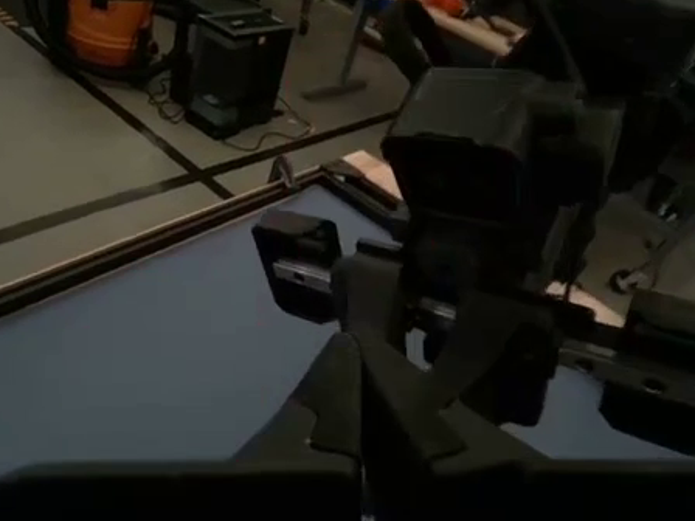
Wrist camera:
Tell me how far into the scene the surface at (92,117) sits, measured from the camera. Use m.

2.43

Find out if the surface at (494,341) is farther than 0.2 m from the camera

no

closer to camera: the surface at (76,445) or the surface at (667,203)?

surface at (76,445)

camera to the surface at (253,351) distance pls
Use m.

0.55

Would you say the surface at (190,96) or the surface at (25,227) is farther from the camera?

surface at (190,96)

dist the surface at (494,341) to the surface at (253,351) (m)?

0.42

How far would I have to move to get from the surface at (25,227) to the surface at (76,445) in a straight line (m)?

1.66

